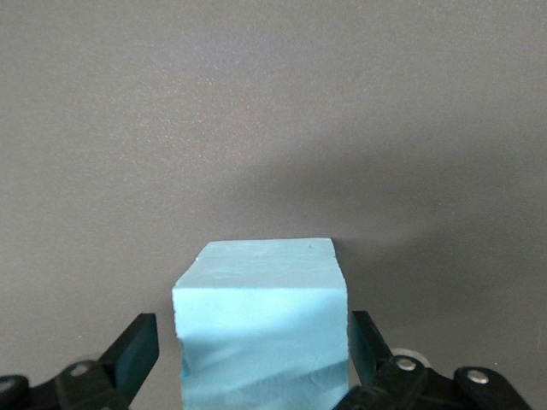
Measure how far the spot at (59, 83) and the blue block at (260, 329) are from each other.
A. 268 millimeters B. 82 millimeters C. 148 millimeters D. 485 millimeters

C

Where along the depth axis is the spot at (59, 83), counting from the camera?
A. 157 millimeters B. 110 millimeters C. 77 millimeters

A

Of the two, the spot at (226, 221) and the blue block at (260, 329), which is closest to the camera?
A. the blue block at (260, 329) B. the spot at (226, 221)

A

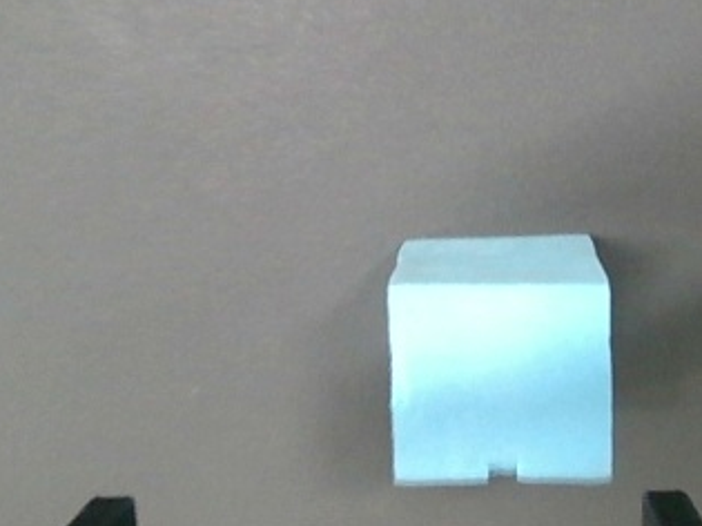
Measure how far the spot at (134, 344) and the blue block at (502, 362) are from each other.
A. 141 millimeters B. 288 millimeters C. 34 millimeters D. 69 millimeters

A

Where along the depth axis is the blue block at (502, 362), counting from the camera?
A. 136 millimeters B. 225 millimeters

B

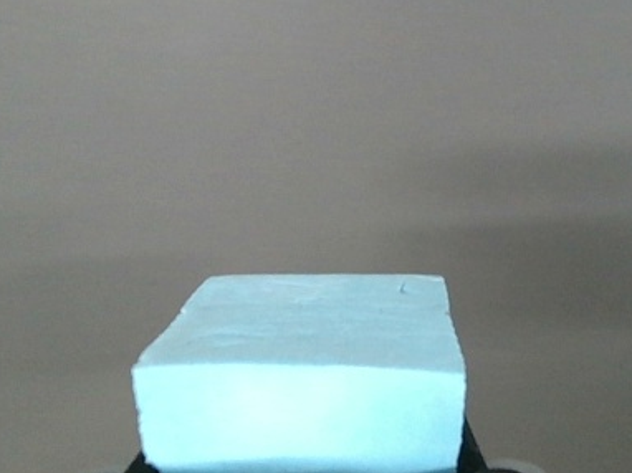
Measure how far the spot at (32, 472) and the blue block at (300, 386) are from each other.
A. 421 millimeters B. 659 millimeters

A

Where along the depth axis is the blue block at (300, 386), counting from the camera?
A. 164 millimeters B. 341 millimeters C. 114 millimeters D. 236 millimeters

C

